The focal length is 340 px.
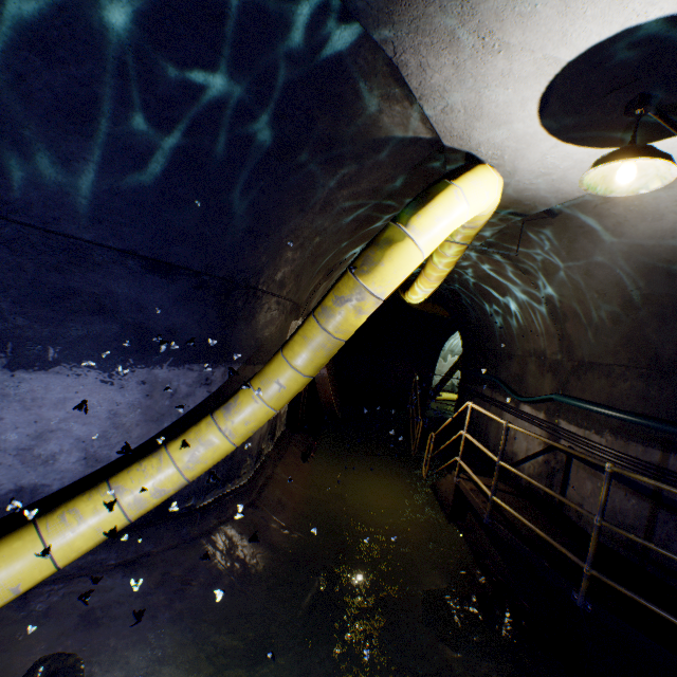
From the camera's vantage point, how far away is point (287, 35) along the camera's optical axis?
2168 millimetres

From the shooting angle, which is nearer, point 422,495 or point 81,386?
point 81,386

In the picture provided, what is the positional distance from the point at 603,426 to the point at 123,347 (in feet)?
18.9

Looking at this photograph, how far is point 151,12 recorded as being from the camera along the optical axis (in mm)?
1967

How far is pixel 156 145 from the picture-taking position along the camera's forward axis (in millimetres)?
2508

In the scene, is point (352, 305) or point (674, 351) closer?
point (352, 305)

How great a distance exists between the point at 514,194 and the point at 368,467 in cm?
642

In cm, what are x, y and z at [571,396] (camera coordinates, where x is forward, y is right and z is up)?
(527, 363, -90)

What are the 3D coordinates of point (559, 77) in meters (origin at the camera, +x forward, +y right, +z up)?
(2.10, 1.37, 1.62)

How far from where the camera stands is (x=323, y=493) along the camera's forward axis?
588cm

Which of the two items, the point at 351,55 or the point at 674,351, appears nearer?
the point at 351,55

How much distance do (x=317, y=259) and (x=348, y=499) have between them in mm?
4343

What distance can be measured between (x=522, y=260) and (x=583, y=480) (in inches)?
130

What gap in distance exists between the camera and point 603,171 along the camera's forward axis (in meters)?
2.28

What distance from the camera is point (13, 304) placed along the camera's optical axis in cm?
244

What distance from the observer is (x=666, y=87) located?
2.02m

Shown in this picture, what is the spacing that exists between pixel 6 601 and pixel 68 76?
133 inches

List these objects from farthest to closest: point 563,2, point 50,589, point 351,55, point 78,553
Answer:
point 50,589
point 78,553
point 351,55
point 563,2

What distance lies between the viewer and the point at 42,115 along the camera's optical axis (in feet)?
7.03

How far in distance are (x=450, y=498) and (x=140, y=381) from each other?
5111mm

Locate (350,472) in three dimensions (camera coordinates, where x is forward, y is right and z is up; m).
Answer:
(7.44, 0.27, -2.94)

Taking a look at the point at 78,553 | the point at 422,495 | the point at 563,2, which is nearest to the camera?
the point at 563,2

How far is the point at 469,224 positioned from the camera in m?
3.81
